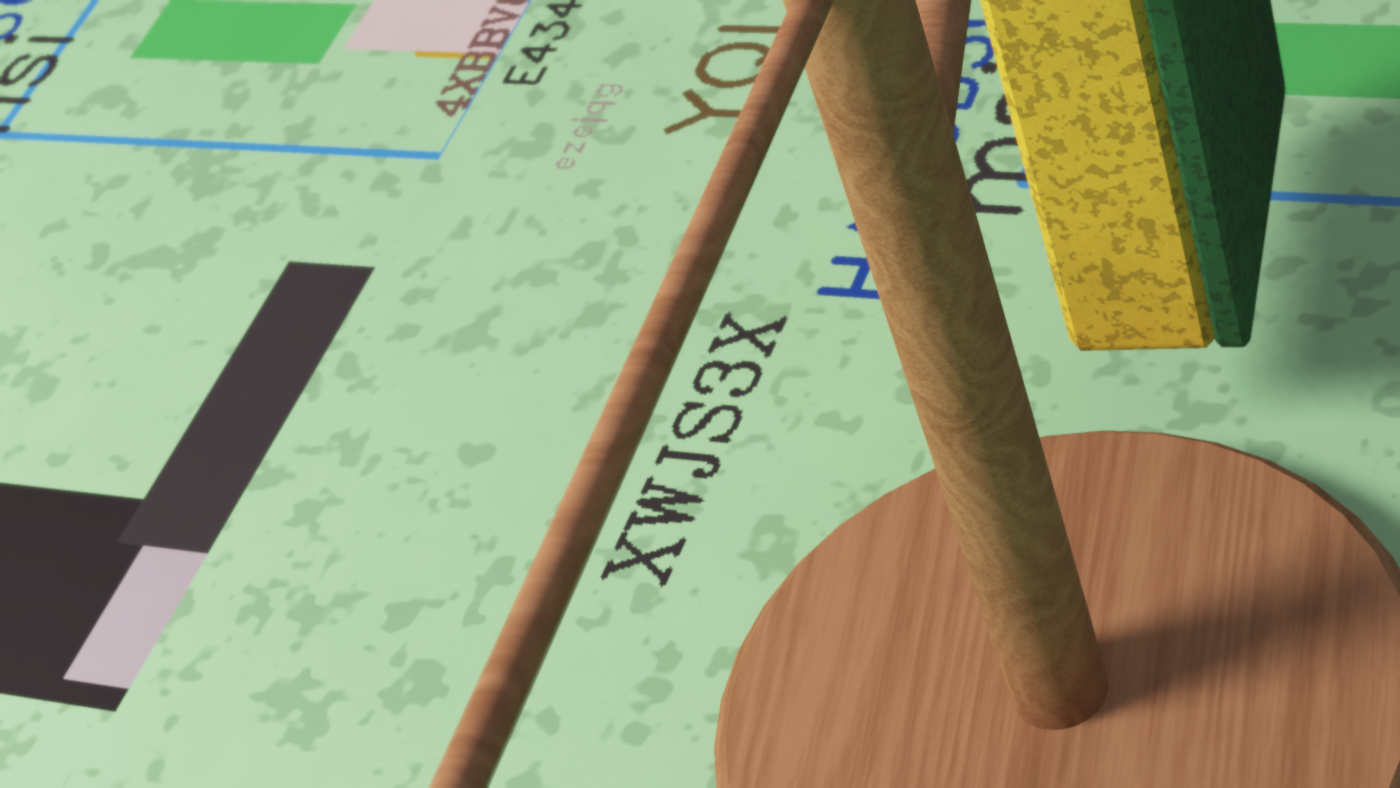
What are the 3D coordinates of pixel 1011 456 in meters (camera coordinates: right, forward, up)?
(0.049, 0.440, -0.010)

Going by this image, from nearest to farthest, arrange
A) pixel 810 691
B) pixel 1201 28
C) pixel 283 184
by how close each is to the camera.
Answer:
1. pixel 1201 28
2. pixel 810 691
3. pixel 283 184

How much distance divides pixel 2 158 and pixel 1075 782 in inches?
14.38

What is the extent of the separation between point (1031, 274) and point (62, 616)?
8.56 inches

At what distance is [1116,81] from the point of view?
47.3cm

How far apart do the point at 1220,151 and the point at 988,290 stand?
9.0 cm

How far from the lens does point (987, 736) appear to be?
491mm

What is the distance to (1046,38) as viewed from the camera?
0.470 meters

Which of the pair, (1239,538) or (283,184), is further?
(283,184)

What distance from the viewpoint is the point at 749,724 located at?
50.7 centimetres

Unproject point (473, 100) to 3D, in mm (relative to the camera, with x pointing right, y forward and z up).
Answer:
(-55, 682, 71)

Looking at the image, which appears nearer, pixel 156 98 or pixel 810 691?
pixel 810 691

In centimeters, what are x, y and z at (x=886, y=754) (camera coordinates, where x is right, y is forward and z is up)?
(3.3, 49.4, -6.3)

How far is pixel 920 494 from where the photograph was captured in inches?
21.03

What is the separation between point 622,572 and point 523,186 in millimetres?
128

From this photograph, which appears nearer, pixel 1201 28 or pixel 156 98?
pixel 1201 28

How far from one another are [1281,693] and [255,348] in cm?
26.4

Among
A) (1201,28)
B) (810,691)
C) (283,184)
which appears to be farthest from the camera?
(283,184)

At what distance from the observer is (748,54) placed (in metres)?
0.665

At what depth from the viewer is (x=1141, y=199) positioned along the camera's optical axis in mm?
492

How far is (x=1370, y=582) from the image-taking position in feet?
1.610

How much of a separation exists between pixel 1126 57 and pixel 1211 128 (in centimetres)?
2.4

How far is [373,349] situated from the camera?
2.063 ft
